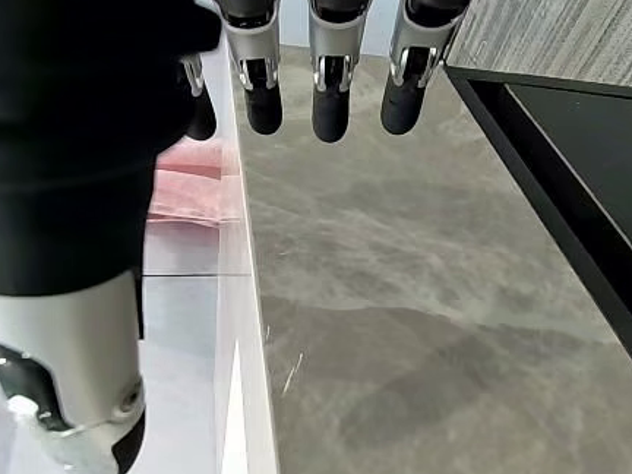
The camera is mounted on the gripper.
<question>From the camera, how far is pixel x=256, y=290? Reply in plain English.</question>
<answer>The distance from the camera to pixel x=256, y=290 is 15.5 centimeters.</answer>
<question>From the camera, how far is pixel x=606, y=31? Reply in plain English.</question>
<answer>The distance from the camera to pixel x=606, y=31 is 101.5 centimeters.</answer>
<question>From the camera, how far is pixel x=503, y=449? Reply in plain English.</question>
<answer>The distance from the camera to pixel x=503, y=449 is 13.4 centimeters.</answer>
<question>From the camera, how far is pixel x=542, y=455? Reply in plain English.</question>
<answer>The distance from the camera to pixel x=542, y=455 is 13.6 centimeters.</answer>
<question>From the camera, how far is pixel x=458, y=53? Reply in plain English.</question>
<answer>The distance from the camera to pixel x=458, y=53 is 141.8 centimeters.</answer>
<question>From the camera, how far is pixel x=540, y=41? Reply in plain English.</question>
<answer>The distance from the camera to pixel x=540, y=41 is 122.5 centimeters.</answer>
